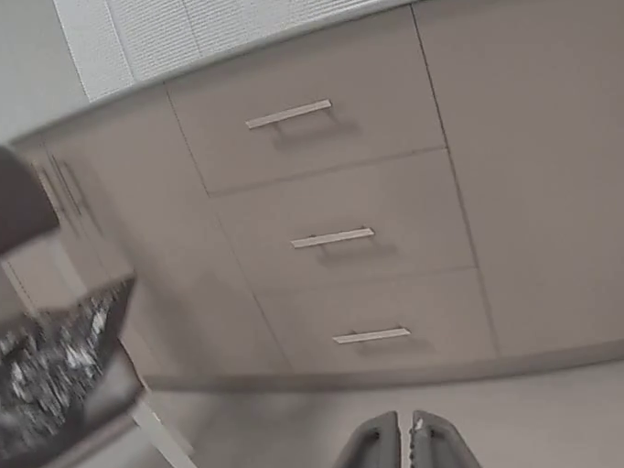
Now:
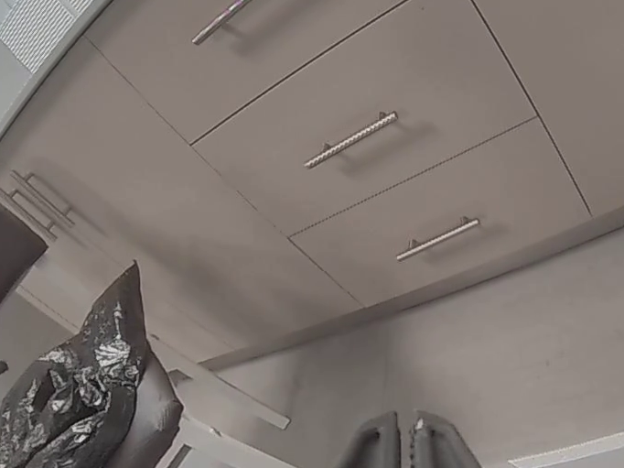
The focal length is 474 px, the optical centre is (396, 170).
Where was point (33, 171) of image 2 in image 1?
[66, 160]
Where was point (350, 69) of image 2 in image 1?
[352, 188]
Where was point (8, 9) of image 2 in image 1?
[80, 8]
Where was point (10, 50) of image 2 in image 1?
[66, 42]
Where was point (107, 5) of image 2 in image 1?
[192, 71]
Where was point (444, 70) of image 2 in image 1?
[418, 212]
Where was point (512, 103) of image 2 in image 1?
[461, 251]
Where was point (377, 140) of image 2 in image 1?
[352, 245]
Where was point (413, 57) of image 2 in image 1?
[399, 195]
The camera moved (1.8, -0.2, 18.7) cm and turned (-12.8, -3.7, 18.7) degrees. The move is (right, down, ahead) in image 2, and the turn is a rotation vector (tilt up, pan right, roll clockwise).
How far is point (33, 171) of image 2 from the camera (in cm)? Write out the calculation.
In image 1: (66, 160)
Lens distortion: too large to triangulate
Depth: about 72.3 cm
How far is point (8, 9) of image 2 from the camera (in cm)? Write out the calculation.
In image 1: (80, 8)
Lens distortion: too large to triangulate
Depth: about 110.9 cm
